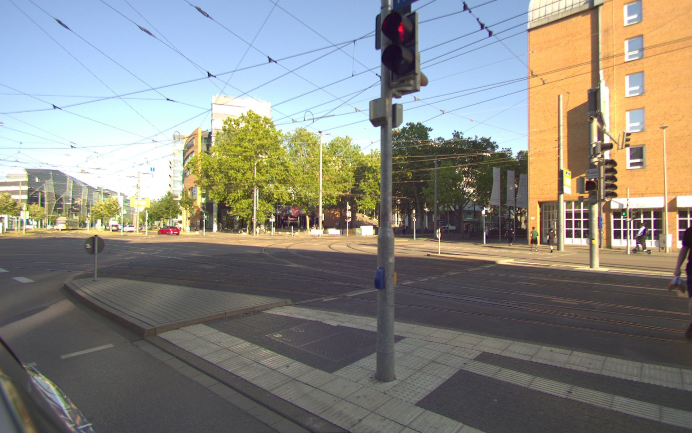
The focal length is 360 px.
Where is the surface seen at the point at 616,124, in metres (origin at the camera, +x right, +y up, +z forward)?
(21.79, 6.97, 28.43)

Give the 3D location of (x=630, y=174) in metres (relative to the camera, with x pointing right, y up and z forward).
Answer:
(22.31, 3.02, 27.64)

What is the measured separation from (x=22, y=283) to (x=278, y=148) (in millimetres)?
51910

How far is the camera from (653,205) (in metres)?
26.4

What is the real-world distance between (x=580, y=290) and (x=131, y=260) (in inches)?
596

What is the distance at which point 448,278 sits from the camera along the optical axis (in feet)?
32.8

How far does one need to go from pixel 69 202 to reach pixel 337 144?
162 ft

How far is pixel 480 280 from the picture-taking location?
9.70 meters

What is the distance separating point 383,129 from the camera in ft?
10.8

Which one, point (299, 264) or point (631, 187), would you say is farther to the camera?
point (631, 187)

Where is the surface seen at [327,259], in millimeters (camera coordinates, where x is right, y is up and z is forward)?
(-597, -1888, 15857)

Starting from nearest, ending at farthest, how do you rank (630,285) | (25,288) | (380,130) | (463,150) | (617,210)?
(380,130)
(25,288)
(630,285)
(617,210)
(463,150)

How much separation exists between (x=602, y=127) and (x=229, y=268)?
31233mm

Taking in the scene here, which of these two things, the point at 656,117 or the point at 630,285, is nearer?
the point at 630,285

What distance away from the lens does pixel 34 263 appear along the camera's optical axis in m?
13.4

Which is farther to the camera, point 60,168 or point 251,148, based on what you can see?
point 251,148

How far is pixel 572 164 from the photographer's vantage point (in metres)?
30.3

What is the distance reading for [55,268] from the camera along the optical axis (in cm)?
1184

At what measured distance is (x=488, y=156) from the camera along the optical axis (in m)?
61.9

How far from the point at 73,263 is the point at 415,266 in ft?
41.7

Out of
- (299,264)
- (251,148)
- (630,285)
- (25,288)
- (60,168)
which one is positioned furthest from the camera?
(251,148)

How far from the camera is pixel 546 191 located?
31.6 meters

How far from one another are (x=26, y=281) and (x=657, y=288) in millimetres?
15416
